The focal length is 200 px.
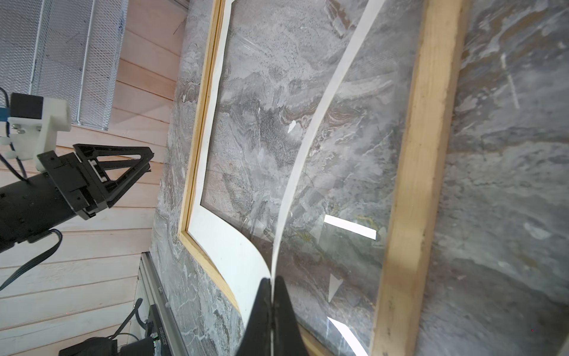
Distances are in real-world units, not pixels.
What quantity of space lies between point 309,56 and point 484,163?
150 mm

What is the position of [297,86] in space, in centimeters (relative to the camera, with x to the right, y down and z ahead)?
(2.6, -8.0, 19.4)

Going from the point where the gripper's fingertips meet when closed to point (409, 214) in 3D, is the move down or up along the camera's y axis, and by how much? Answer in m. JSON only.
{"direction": "up", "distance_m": 0.032}

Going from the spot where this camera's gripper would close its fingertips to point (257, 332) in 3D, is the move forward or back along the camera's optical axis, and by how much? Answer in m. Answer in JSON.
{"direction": "back", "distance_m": 0.032}

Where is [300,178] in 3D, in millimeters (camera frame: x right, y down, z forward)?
(26, 3, 179)

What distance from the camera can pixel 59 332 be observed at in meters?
0.54

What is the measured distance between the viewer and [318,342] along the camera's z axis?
147 mm

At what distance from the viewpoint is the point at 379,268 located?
0.12 meters

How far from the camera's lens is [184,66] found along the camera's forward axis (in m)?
0.50

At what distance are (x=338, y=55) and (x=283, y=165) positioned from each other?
10.0 cm

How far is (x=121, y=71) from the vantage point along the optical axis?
53.3 cm

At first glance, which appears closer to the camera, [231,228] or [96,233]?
[231,228]

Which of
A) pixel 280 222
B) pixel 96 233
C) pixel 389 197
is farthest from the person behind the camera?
pixel 96 233

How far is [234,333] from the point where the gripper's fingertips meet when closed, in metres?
0.18

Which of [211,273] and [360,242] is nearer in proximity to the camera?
[360,242]

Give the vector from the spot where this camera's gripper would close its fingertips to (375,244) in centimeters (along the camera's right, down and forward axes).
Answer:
(6.8, -0.9, 3.2)

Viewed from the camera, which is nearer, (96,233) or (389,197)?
(389,197)

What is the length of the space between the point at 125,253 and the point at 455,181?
30.38 inches

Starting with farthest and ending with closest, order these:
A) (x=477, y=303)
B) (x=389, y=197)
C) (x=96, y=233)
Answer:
1. (x=96, y=233)
2. (x=389, y=197)
3. (x=477, y=303)

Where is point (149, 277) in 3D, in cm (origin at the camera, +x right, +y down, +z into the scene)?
(-31.9, 25.4, 52.3)

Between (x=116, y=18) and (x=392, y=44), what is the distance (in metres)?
0.55

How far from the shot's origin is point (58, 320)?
534 mm

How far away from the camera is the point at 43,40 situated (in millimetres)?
364

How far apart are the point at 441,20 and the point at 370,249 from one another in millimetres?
122

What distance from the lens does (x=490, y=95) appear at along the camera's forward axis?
0.315 feet

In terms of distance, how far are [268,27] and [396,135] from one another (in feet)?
0.67

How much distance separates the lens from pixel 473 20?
104mm
